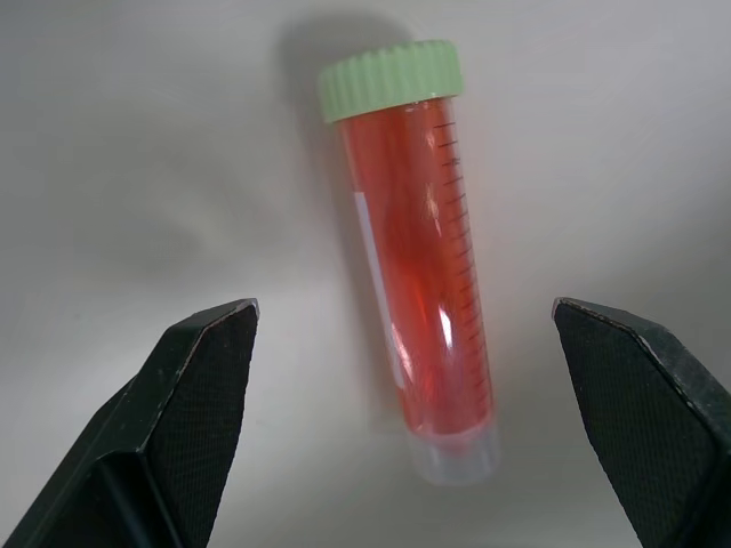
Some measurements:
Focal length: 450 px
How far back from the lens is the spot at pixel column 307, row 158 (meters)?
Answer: ~0.126m.
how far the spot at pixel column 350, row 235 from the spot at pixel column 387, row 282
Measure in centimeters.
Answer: ~2.0cm.
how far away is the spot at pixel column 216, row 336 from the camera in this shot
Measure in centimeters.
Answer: ~7.8cm.
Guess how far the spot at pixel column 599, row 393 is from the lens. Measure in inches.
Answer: ~3.2in.
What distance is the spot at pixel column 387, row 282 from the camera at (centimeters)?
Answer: ~12.4cm.
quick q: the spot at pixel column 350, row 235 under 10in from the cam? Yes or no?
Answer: Yes.
